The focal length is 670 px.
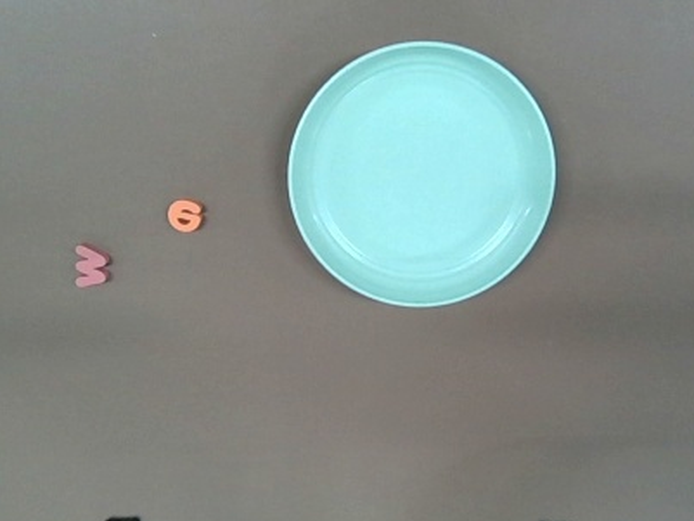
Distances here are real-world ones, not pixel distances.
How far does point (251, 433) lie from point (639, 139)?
41.1 cm

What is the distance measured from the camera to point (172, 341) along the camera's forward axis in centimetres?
57.9

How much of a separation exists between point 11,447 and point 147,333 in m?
0.180

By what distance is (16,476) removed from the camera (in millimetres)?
629

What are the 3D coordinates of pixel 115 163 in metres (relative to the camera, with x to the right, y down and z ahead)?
(-0.178, -0.074, 0.533)

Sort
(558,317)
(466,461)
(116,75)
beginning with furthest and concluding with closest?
1. (466,461)
2. (558,317)
3. (116,75)

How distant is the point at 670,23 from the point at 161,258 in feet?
1.409

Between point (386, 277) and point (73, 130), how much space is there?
265mm

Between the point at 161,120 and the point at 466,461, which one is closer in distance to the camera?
the point at 161,120

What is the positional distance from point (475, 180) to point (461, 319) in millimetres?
118

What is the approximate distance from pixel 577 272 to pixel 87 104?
40.5cm

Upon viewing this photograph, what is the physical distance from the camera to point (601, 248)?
1.754 feet

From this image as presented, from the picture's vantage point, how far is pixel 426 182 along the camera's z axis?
1.712ft

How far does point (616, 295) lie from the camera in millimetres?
546

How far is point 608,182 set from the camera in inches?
20.40

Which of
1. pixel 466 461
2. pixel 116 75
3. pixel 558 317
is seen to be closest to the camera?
pixel 116 75

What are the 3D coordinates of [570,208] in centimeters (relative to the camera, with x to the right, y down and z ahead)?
(17.8, -4.1, 52.6)

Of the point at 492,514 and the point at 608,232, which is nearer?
the point at 608,232

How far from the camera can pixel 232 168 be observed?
1.738 feet

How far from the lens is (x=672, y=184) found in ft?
1.693

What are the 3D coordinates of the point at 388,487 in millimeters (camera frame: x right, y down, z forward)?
(39, 212, 615)

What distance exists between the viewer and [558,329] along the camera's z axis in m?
0.558

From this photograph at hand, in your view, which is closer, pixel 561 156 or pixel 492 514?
pixel 561 156
